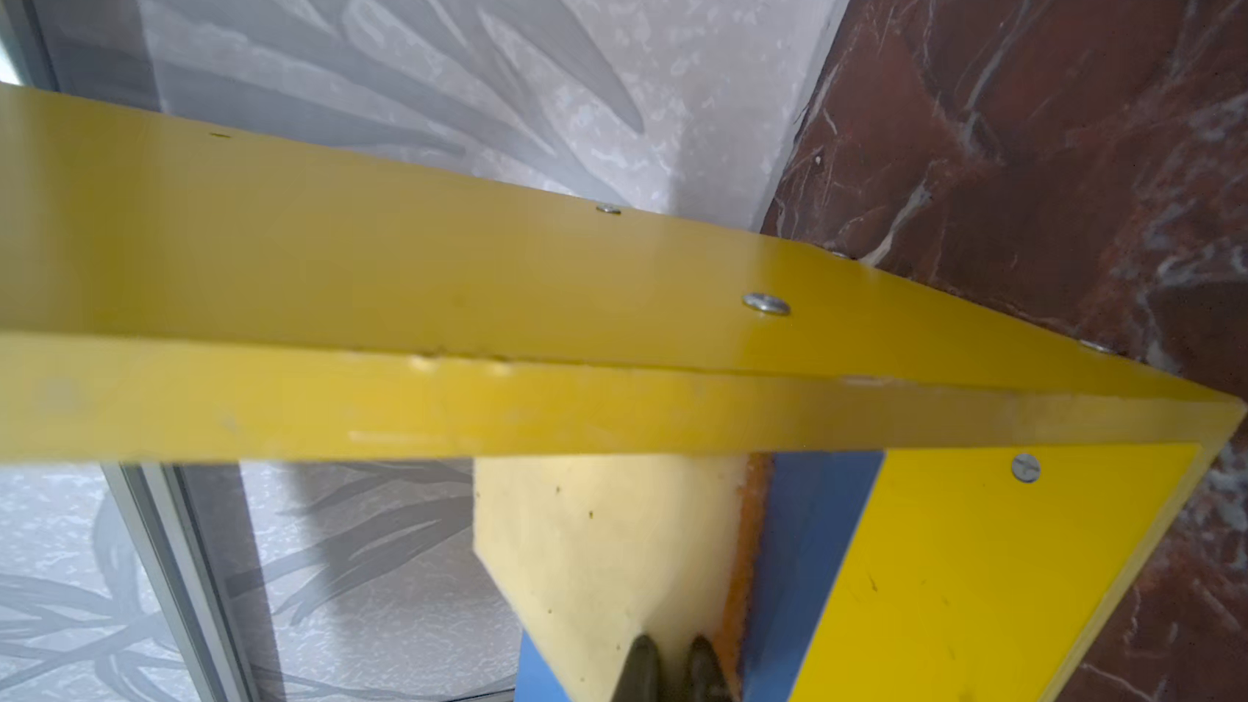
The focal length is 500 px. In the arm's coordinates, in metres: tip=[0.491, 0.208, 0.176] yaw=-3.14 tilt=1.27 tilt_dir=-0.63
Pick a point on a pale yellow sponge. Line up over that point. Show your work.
Pale yellow sponge: pixel (610, 542)
Going straight down, the gripper lands at: (755, 642)
Error right in the image ≈ -0.005 m
Error up in the image ≈ 0.020 m
Image right, in the arm's axes = (cos(yaw), sin(yaw)) = (cos(-3.14), sin(-3.14)) = (-1.000, -0.002)
Image up, in the arm's axes = (-sin(yaw), cos(yaw)) = (0.002, -1.000)
Move = error right · image right + error up · image up = -0.005 · (-1.000, -0.002) + 0.020 · (0.002, -1.000) = (0.005, -0.020) m
Goal = tip + move = (0.491, 0.208) + (0.005, -0.020) = (0.496, 0.188) m
Distance to move = √(0.005² + (-0.020)²) = 0.021 m
Lined up already (within 0.02 m)? 0.021 ≥ 0.02, so no
